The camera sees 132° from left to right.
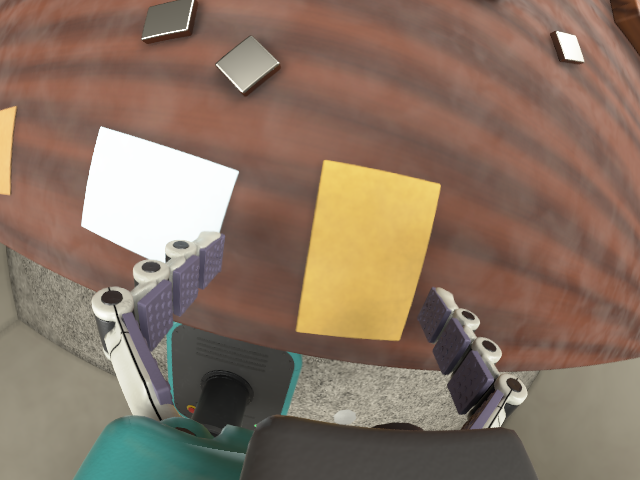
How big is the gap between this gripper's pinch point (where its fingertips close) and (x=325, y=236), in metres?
0.036

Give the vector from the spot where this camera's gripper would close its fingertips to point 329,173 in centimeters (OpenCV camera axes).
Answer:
(0.2, -6.2, 1.7)

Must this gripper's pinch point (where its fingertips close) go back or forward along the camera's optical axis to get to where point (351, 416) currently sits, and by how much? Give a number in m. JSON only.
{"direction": "back", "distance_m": 0.124}

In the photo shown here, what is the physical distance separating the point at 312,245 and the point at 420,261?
7.5 centimetres

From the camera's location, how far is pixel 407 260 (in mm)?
182

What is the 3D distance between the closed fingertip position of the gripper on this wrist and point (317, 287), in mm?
37

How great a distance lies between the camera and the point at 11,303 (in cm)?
95.1

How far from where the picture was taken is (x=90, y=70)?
0.136m

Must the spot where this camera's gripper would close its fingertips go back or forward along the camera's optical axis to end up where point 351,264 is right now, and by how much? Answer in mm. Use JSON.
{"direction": "forward", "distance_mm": 32}

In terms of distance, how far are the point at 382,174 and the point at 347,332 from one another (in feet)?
0.369

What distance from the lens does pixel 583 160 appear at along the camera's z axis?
172mm

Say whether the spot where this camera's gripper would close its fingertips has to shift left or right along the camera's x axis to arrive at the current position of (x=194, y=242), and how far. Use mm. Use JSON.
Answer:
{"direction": "left", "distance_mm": 64}

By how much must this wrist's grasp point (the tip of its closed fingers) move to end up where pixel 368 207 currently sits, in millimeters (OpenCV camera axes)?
(27, -42, 24)

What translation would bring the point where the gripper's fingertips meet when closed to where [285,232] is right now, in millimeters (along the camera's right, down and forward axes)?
(-26, -26, 28)

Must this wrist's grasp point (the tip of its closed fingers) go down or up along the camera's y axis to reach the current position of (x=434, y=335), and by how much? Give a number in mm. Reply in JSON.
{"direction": "down", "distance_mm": 28}

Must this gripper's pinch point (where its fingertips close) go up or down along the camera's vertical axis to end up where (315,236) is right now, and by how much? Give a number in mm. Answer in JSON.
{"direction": "up", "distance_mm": 24}

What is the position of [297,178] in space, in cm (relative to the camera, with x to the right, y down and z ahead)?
(-1.4, -3.8, 16.8)

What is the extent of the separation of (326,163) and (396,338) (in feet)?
0.449

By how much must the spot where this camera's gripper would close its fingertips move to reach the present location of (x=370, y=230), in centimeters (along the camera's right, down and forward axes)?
(2.9, -2.8, 2.7)

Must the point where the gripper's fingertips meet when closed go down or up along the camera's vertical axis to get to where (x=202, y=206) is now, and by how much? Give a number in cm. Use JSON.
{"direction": "up", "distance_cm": 4.3}
